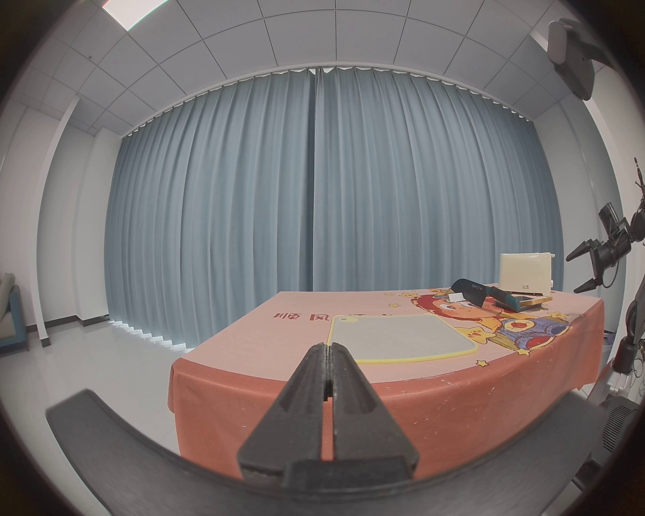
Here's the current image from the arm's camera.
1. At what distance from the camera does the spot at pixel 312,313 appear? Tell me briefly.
Estimated at 450 millimeters.
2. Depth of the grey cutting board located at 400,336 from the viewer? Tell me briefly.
Somewhere near 286 millimeters.
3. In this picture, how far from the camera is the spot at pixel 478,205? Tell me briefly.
About 1151 millimeters from the camera.
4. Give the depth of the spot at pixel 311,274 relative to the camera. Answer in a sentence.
It's roughly 1209 millimeters from the lens.
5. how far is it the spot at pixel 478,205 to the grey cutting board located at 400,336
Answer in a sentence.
My estimate is 1593 millimeters.
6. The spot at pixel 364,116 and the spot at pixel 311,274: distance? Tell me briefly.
Somewhere around 1365 millimeters.
